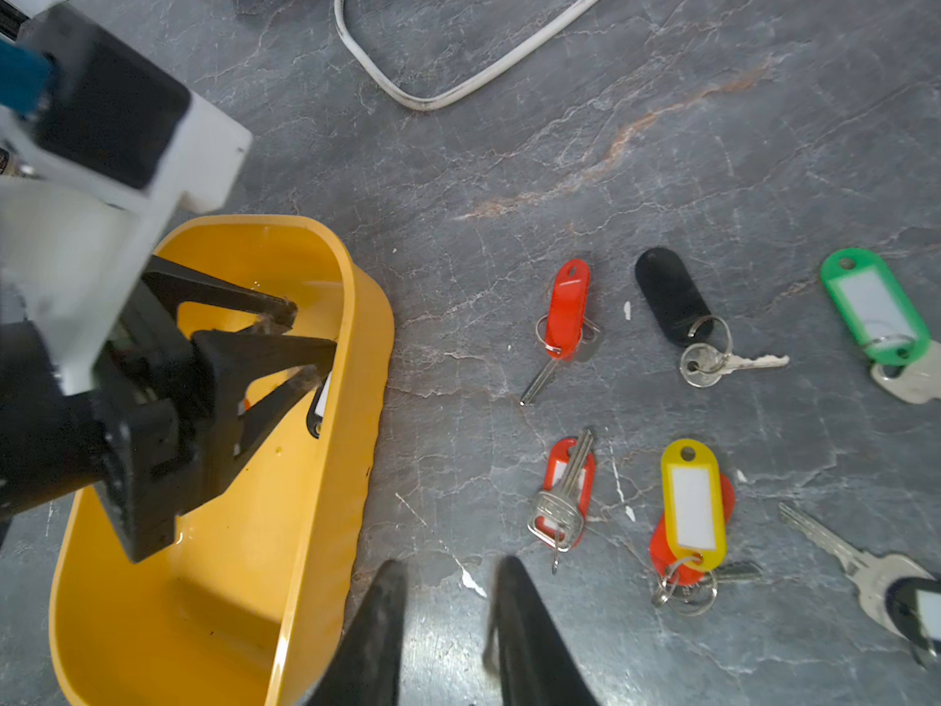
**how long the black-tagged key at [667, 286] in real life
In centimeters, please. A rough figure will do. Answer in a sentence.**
The overall length of the black-tagged key at [667, 286] works out to 5 centimeters.

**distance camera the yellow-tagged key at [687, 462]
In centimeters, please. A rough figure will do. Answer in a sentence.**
The yellow-tagged key at [687, 462] lies at roughly 19 centimeters from the camera.

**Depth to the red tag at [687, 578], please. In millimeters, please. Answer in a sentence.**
The red tag at [687, 578] is at a depth of 178 millimeters.

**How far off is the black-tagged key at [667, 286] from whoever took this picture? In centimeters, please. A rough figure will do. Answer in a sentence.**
The black-tagged key at [667, 286] is at a depth of 21 centimeters.

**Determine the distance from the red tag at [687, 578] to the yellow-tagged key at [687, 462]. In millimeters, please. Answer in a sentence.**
Measured in 3D, the distance from the red tag at [687, 578] to the yellow-tagged key at [687, 462] is 44 millimeters.

